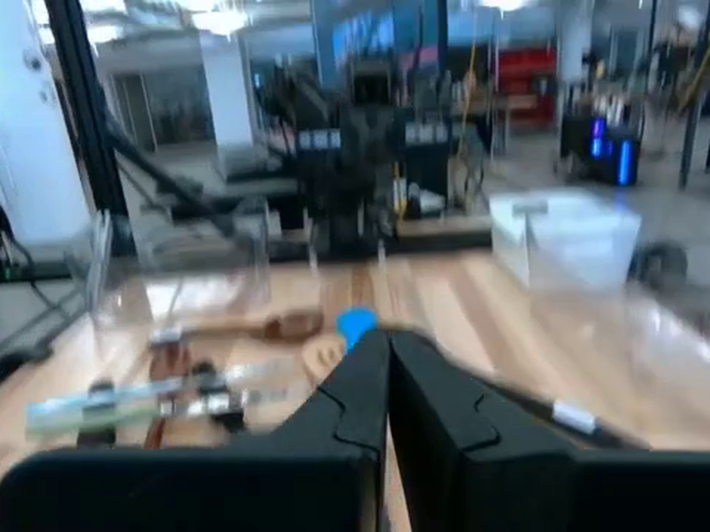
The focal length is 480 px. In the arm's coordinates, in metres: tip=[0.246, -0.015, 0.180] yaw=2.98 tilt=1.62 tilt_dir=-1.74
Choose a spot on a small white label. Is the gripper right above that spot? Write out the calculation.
Small white label: at (570, 414)
Where the gripper would land: below the image
Offset right in the image ≈ 0.149 m
Offset up in the image ≈ 0.210 m
Image right, in the arm's axes = (cos(yaw), sin(yaw)) = (cos(2.98), sin(2.98)) = (-0.987, 0.161)
Image up, in the arm's axes = (-sin(yaw), cos(yaw)) = (-0.161, -0.987)
Move = offset right × image right + offset up × image up = 0.149 × (-0.987, 0.161) + 0.210 × (-0.161, -0.987) = (-0.181, -0.183) m
Goal = tip + move = (0.246, -0.015) + (-0.181, -0.183) = (0.065, -0.198) m
Length of the move = √((-0.181)² + (-0.183)²) = 0.257 m
Lined up (within 0.02 m)? 0.257 ≥ 0.02, so no
